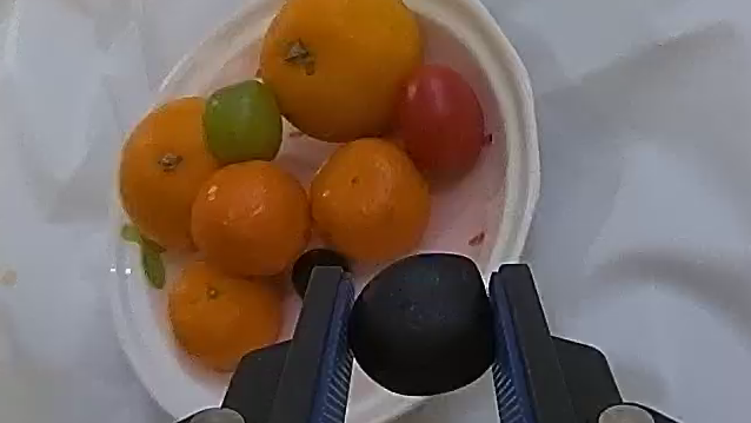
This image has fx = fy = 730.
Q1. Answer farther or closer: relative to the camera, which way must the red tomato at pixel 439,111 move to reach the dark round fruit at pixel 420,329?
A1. closer

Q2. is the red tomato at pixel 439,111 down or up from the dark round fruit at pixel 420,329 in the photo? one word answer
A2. up

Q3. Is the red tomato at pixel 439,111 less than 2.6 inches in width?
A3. yes

